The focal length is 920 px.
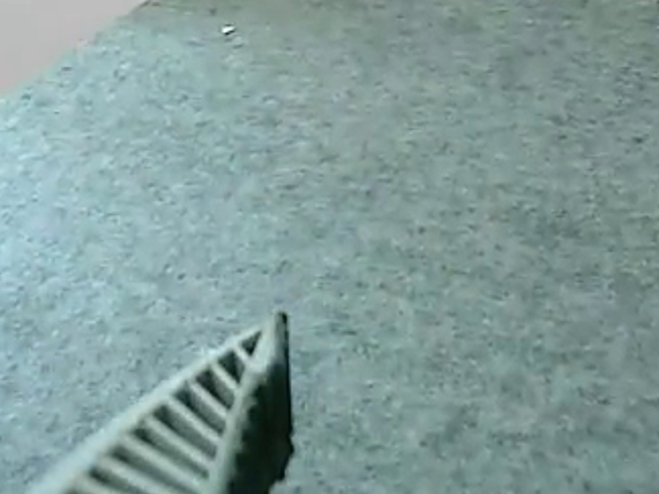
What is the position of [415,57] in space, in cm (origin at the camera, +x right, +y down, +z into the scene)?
(4.3, -9.4, 44.8)

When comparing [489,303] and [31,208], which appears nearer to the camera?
[489,303]

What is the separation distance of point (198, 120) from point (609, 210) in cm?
19.7

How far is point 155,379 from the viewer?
31.1cm

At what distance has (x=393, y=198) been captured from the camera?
0.366m

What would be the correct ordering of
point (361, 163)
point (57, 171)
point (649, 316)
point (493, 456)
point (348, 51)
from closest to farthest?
point (493, 456), point (649, 316), point (361, 163), point (57, 171), point (348, 51)

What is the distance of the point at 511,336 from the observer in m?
0.300

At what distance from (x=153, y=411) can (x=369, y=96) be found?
33.8 centimetres

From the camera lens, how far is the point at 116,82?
47.5 centimetres

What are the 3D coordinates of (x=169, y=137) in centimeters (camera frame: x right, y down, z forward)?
(-7.4, -5.1, 42.6)

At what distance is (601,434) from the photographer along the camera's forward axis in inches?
10.42

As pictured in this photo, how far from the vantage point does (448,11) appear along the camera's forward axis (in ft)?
1.581

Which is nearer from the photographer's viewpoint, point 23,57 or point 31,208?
point 31,208

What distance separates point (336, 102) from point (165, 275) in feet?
0.417

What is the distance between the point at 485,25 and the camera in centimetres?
46.5

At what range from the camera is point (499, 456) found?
10.42 inches

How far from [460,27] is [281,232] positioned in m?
0.175

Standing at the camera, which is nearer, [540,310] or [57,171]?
[540,310]

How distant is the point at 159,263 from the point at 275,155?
0.076 m

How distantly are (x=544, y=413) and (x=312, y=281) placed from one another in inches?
3.95

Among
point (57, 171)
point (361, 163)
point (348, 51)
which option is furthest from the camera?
point (348, 51)

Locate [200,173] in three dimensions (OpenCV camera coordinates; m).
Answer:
(-0.056, -0.032, 0.399)

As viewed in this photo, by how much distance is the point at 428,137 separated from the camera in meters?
0.394
